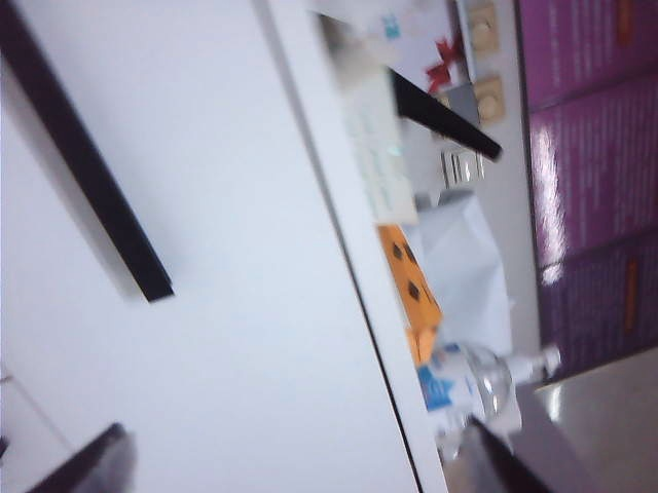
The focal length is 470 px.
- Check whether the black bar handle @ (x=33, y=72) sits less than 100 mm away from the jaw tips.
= no
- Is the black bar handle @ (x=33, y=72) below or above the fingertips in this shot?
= above
